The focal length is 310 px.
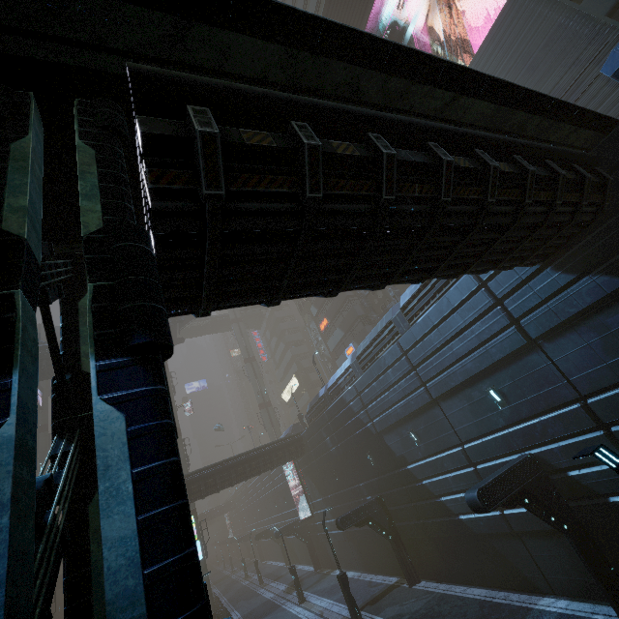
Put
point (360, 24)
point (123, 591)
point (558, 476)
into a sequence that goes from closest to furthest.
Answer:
point (123, 591), point (558, 476), point (360, 24)

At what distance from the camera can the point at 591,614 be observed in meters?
10.5

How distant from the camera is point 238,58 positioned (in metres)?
4.18

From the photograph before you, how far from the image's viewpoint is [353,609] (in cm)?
1694

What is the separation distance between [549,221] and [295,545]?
46100 mm

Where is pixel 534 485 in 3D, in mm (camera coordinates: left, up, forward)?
(-8089, -6314, 11133)

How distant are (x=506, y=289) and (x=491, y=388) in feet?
14.0

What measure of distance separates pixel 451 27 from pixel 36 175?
54.2 metres

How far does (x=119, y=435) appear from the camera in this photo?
1896 mm

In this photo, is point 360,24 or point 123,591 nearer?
point 123,591

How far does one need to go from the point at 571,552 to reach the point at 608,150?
546 inches

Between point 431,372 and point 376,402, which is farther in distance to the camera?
point 376,402

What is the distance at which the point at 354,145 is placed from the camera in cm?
468

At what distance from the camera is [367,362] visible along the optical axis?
2111 centimetres

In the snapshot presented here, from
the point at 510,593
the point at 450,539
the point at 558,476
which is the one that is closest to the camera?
the point at 558,476

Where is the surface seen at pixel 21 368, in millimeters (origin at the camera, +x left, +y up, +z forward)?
(1837, -374, 1976)

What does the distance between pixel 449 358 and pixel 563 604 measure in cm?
970

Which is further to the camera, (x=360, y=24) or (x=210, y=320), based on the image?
(x=210, y=320)

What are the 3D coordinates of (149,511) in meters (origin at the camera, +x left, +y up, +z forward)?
(0.90, -1.13, 1.74)

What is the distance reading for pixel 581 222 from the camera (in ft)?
29.7

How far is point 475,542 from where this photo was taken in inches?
597

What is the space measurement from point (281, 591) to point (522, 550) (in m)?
27.8

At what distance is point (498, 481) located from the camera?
10812mm
